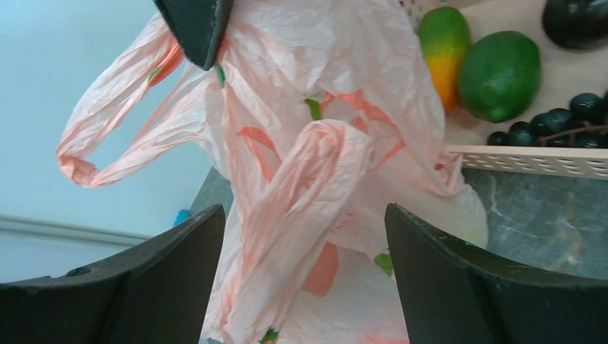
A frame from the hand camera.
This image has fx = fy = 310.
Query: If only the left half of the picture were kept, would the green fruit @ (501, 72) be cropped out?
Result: yes
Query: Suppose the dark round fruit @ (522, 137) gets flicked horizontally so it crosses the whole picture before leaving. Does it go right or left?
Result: left
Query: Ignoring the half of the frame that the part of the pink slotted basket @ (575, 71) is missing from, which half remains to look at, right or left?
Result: right
